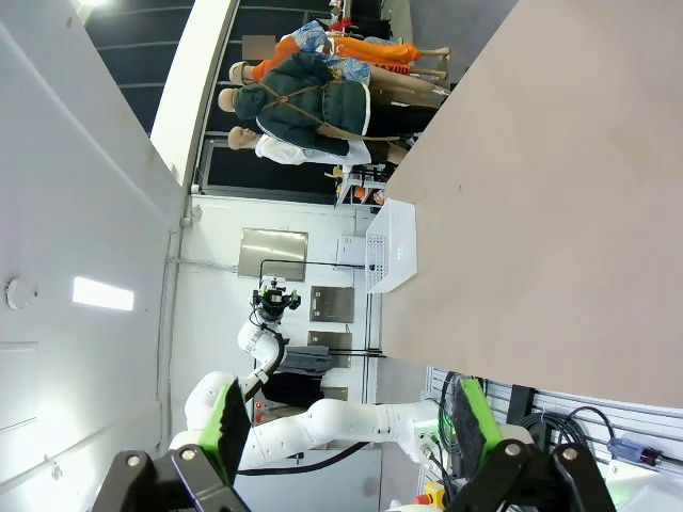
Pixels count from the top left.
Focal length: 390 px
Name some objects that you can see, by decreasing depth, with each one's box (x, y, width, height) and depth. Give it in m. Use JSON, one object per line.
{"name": "metal electrical box", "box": [238, 228, 69, 54], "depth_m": 4.191}
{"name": "metal electrical box", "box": [309, 286, 45, 37], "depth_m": 4.134}
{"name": "metal electrical box", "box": [307, 331, 45, 37], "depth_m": 4.093}
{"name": "metal electrical box", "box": [321, 387, 27, 14], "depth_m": 4.028}
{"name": "gray folded clothing", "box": [277, 346, 56, 29], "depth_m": 3.921}
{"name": "orange pants", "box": [334, 37, 86, 38], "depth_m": 2.794}
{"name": "mannequin", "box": [227, 127, 181, 40], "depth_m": 2.496}
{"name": "mannequin", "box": [229, 21, 220, 86], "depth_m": 2.122}
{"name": "mannequin", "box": [218, 52, 218, 104], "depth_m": 2.058}
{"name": "dark green jacket", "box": [234, 52, 135, 104], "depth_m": 2.050}
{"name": "white plastic basket", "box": [365, 198, 52, 95], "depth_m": 0.950}

